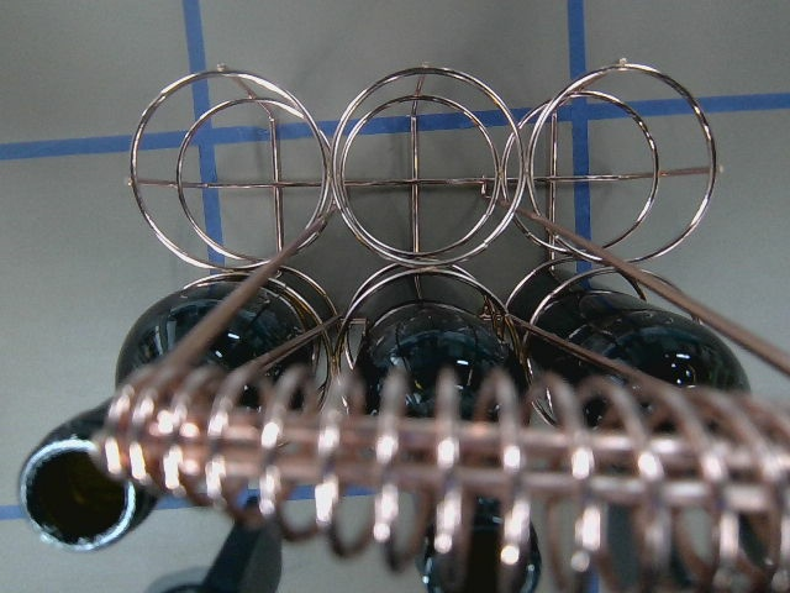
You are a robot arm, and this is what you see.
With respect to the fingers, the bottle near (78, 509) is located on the left.
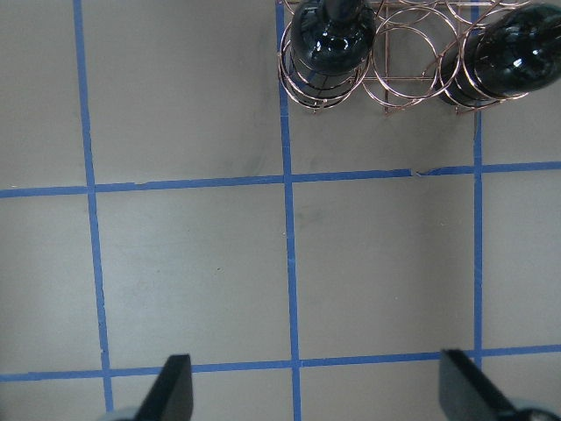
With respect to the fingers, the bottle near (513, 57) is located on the right.
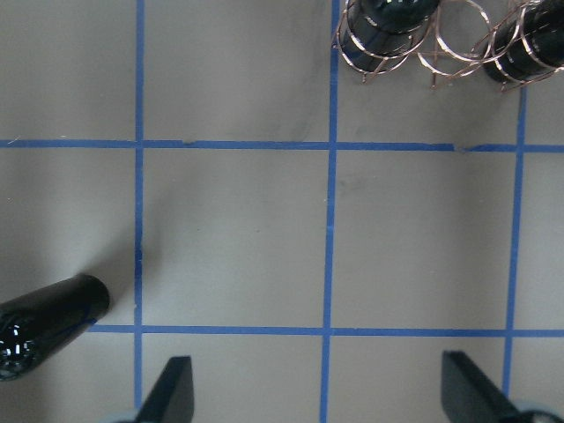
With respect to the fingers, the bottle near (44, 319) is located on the left.
